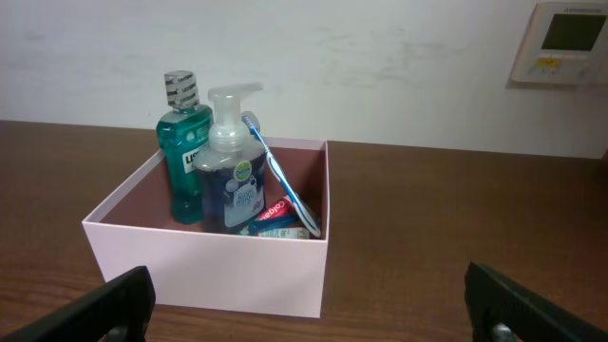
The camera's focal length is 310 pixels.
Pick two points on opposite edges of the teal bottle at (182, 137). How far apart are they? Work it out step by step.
Physical size ≈ 17.4 cm
Edges: (175, 219), (188, 71)
Size in the image = √((188 - 175)² + (219 - 71)²) = 149 px
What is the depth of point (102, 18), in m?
0.55
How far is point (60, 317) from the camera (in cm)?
6.6
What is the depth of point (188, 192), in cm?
35.6
